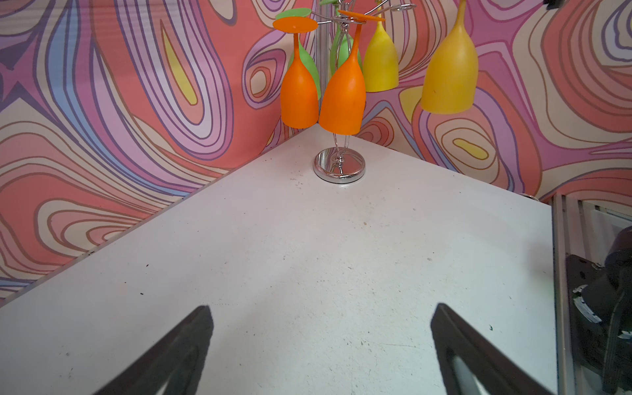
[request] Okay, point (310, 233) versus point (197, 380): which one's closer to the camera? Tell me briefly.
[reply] Point (197, 380) is closer.
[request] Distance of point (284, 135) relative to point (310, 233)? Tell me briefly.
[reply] 17.1 inches or so.
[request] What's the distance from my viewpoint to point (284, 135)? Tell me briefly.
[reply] Point (284, 135) sits about 30.9 inches away.
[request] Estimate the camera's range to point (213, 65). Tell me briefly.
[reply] That's 20.6 inches.
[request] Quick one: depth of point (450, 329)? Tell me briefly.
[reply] I'd estimate 3.2 inches.
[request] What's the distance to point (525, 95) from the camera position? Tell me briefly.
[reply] The camera is 19.6 inches from point (525, 95).
